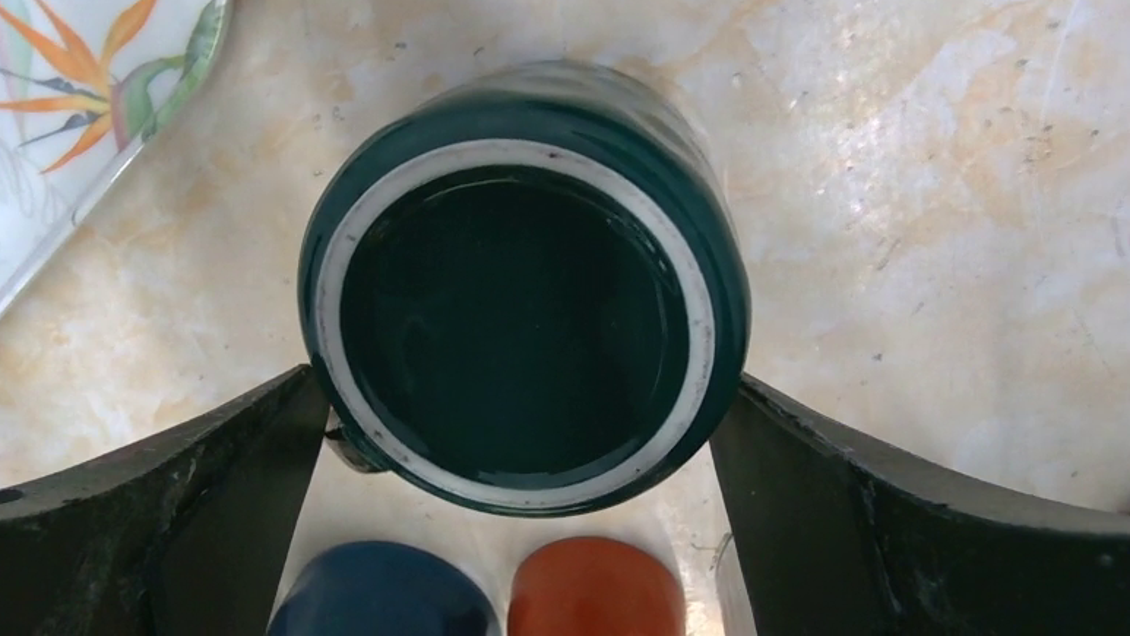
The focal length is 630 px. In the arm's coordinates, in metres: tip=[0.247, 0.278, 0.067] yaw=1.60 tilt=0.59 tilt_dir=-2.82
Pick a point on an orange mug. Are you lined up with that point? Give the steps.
Orange mug: pixel (592, 588)
Where the gripper would land: (514, 376)
Offset right in the image: about 0.018 m
Offset up in the image: about -0.095 m
Image right, in the arm's axes = (cos(yaw), sin(yaw)) = (cos(1.60), sin(1.60)) = (-0.029, 1.000)
Image up, in the arm's axes = (-sin(yaw), cos(yaw)) = (-1.000, -0.029)
Move = offset right * image right + offset up * image up = 0.018 * (-0.029, 1.000) + (-0.095) * (-1.000, -0.029) = (0.094, 0.021) m
Goal = tip + move = (0.247, 0.278) + (0.094, 0.021) = (0.341, 0.299) m
Length of the move = sqrt(0.094^2 + 0.021^2) = 0.096 m
Lined up (within 0.02 m)? 0.096 >= 0.02, so no
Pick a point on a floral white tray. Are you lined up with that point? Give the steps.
Floral white tray: pixel (67, 22)
Where the gripper would land: (514, 376)
Offset right in the image: about -0.143 m
Offset up in the image: about 0.083 m
Image right, in the arm's axes = (cos(yaw), sin(yaw)) = (cos(1.60), sin(1.60)) = (-0.029, 1.000)
Image up, in the arm's axes = (-sin(yaw), cos(yaw)) = (-1.000, -0.029)
Move = offset right * image right + offset up * image up = -0.143 * (-0.029, 1.000) + 0.083 * (-1.000, -0.029) = (-0.079, -0.145) m
Goal = tip + move = (0.247, 0.278) + (-0.079, -0.145) = (0.168, 0.133) m
Length of the move = sqrt((-0.079)^2 + (-0.145)^2) = 0.165 m
Lined up (within 0.02 m)? 0.165 >= 0.02, so no
